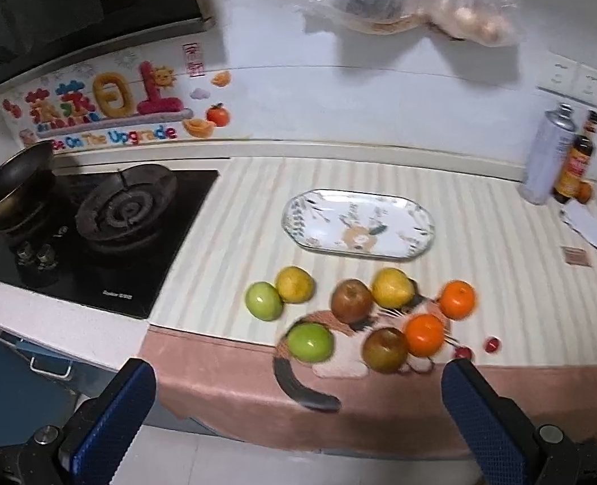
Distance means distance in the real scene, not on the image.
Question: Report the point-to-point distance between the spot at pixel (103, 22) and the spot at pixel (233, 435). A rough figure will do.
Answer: Approximately 0.85 metres.

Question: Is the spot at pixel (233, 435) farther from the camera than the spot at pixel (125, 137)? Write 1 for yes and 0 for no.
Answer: 0

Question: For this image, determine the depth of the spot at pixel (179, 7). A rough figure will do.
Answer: Approximately 0.49 metres.

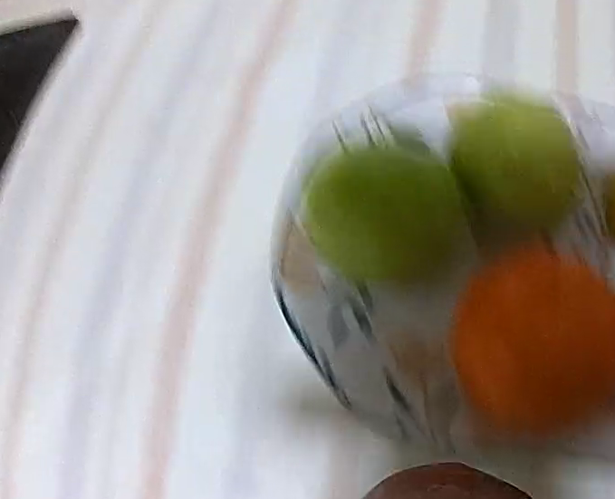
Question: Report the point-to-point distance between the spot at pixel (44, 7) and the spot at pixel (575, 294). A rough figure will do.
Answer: Approximately 0.41 metres.

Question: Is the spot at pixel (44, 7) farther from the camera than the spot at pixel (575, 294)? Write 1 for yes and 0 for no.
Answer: 1

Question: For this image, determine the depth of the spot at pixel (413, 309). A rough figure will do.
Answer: Approximately 0.23 metres.

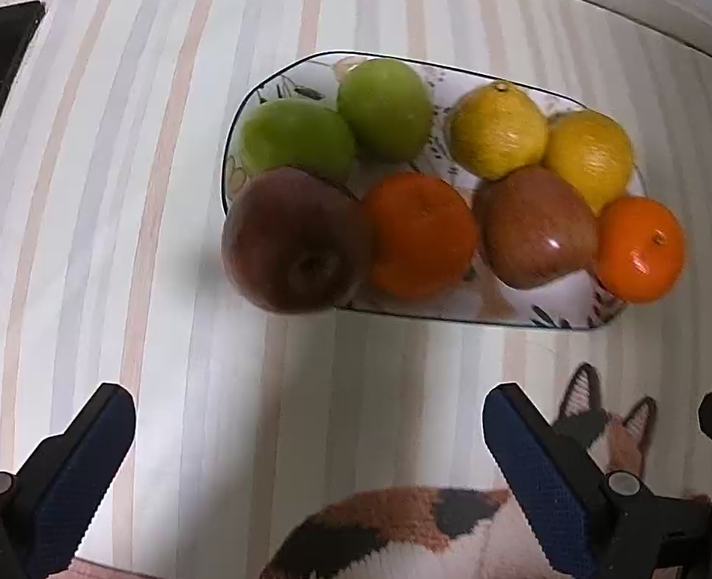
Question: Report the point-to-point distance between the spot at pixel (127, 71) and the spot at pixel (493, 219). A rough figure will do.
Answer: Approximately 0.26 metres.

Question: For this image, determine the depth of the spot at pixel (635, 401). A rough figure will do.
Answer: Approximately 0.28 metres.

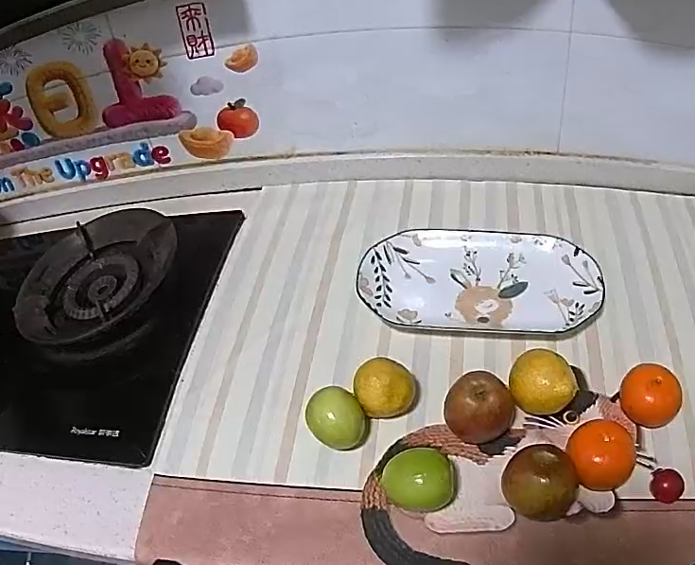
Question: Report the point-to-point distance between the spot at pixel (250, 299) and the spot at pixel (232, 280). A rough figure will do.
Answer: Approximately 0.05 metres.

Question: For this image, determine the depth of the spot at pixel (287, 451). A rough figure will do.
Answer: Approximately 0.55 metres.

